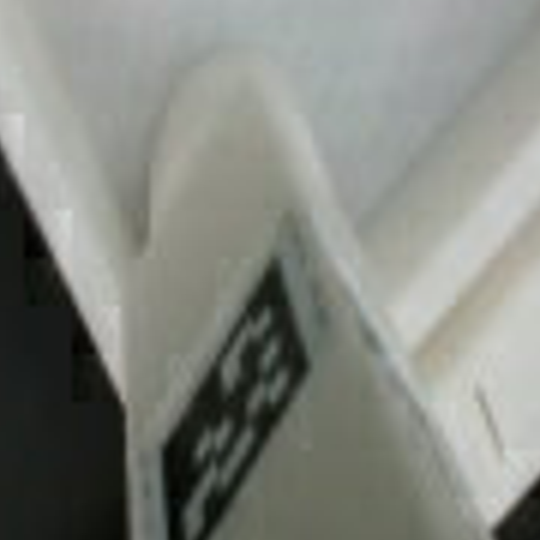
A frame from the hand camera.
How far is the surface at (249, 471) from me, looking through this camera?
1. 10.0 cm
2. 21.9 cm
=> 1
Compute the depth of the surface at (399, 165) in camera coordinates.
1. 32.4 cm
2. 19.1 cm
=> 2
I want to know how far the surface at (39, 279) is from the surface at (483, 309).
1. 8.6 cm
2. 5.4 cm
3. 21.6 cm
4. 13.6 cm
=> 1
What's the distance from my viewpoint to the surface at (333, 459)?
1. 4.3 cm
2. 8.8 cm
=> 2
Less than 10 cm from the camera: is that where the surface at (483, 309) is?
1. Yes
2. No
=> 2
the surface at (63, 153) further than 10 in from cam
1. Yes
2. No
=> 2
